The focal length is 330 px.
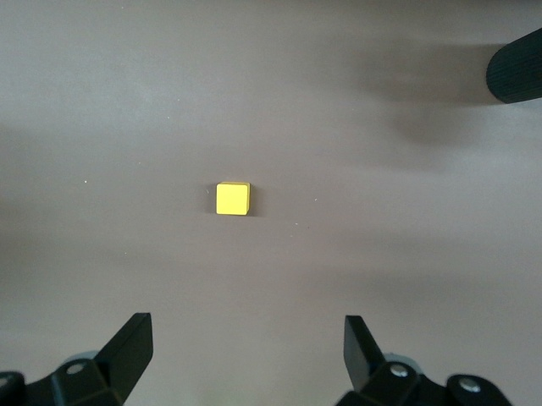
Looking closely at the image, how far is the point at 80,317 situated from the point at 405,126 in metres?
0.697

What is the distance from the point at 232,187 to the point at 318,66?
24.5 cm

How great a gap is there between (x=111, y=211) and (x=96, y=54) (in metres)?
0.267

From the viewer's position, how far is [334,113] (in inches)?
21.79

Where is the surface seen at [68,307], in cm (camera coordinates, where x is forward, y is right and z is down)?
(62.5, -39.5, 19.9)

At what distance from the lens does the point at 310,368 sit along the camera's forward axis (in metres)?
0.638

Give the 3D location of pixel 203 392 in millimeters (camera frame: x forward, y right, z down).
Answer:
(653, -139, 379)

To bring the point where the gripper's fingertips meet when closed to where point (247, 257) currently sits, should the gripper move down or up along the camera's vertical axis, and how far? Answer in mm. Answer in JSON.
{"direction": "down", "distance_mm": 38}

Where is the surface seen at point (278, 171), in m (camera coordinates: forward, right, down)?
(0.572, 0.009, -0.058)

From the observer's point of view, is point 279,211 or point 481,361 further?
point 481,361

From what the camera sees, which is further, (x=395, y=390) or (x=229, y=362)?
(x=229, y=362)

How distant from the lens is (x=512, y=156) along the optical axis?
561mm

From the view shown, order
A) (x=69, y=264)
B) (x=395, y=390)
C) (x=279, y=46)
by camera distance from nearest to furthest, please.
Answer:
(x=395, y=390) → (x=279, y=46) → (x=69, y=264)

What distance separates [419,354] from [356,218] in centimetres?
30.2

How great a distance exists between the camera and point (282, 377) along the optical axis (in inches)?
25.30

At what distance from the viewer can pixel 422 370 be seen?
0.634 m

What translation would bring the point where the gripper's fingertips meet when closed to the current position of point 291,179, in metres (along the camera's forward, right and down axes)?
(0.411, 0.043, -0.103)

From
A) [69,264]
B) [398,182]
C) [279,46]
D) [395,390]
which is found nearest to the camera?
[395,390]

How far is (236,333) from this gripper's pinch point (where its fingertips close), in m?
0.505

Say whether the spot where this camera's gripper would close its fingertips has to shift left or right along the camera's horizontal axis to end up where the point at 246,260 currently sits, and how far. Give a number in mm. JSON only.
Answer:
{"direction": "left", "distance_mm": 37}

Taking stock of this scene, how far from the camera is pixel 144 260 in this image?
0.605 metres

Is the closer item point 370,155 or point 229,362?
point 370,155

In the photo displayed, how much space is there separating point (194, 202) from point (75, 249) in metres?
0.242

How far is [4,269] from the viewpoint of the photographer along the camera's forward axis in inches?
24.12

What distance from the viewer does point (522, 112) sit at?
54.8cm

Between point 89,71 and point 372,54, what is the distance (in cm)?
47.3

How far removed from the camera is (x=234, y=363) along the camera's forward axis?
63.9 cm
